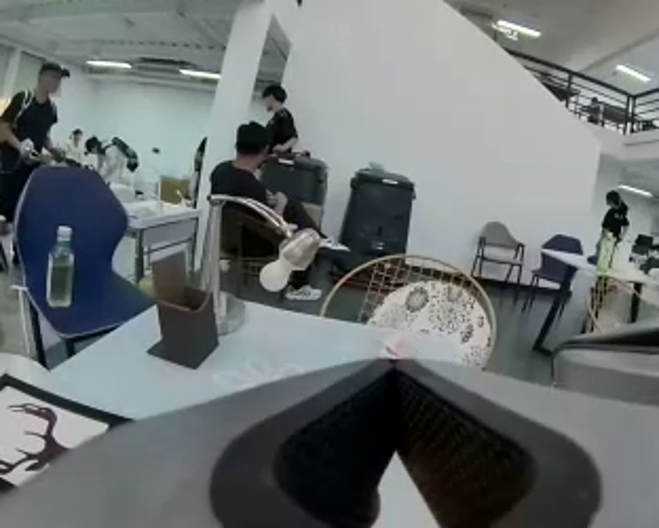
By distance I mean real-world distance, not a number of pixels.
Input: Tell me how far it is between the point at <383, 132> and the point at <486, 74>.
Output: 4.2 feet.
Input: The point at <611, 425> from the point at <556, 197>, distance?
Output: 12.5 feet.
Input: need distance the point at <132, 239> to the point at <368, 184>
Output: 5.8 feet.
